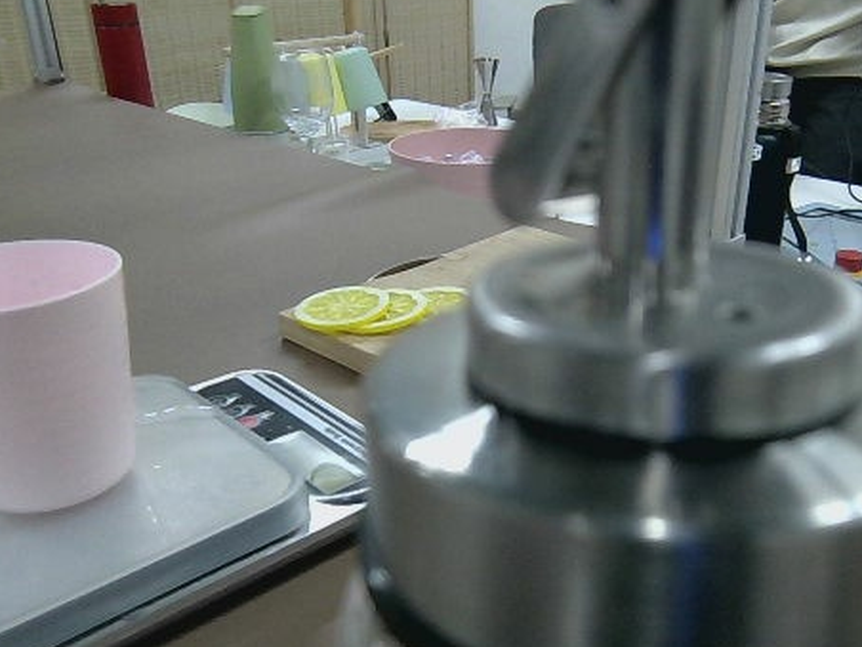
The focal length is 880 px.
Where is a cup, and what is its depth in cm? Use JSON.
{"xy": [27, 369], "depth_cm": 28.9}
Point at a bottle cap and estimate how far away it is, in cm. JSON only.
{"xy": [668, 417], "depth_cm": 22.6}
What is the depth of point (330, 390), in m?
0.494
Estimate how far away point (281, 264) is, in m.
0.670
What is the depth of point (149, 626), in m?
0.315
